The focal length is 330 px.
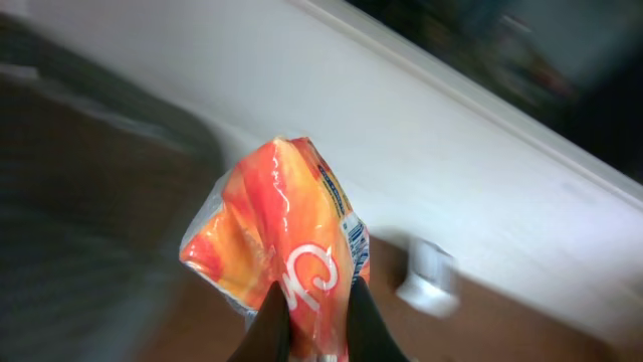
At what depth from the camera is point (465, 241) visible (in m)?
0.724

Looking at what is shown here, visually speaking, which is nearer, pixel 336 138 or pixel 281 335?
pixel 281 335

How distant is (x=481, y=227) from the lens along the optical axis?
0.690 m

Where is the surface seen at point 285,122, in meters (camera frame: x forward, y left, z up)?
(0.619, 0.069, 0.113)

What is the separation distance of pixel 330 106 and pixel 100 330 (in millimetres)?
465

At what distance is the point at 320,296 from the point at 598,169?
0.705m

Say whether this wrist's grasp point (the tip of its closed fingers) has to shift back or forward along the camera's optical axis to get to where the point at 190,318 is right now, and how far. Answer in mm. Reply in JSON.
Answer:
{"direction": "forward", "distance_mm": 374}

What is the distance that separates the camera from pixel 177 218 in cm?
54.5

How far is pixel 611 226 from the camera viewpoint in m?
0.623

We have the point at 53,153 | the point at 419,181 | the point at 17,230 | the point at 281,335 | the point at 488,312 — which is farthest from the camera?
the point at 488,312

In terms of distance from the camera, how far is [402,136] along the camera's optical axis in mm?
590

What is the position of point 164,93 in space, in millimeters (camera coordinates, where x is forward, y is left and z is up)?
(631, 308, 173)

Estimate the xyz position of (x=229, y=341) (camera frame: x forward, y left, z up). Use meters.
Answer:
(0.475, 0.136, -0.233)

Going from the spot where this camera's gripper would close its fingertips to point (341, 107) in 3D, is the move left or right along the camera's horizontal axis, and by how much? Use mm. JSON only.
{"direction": "right", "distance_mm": 34}

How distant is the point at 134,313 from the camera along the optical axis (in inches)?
16.67

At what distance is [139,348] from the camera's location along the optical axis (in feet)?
1.331

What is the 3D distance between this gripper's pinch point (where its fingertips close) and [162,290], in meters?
0.440

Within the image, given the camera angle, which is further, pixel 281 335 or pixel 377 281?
pixel 377 281

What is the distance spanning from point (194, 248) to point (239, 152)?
1.991 feet

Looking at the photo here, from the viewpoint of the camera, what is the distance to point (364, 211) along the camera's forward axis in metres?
0.727

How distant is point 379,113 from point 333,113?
0.270ft

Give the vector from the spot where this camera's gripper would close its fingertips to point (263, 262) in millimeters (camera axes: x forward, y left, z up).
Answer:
(2, 17, 9)

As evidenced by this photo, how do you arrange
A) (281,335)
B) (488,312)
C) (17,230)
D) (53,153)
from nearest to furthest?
(281,335) → (17,230) → (53,153) → (488,312)

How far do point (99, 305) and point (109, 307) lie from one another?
0.035 feet

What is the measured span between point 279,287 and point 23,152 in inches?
23.80

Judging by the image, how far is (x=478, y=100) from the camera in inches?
20.75

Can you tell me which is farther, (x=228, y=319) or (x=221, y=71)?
(x=221, y=71)
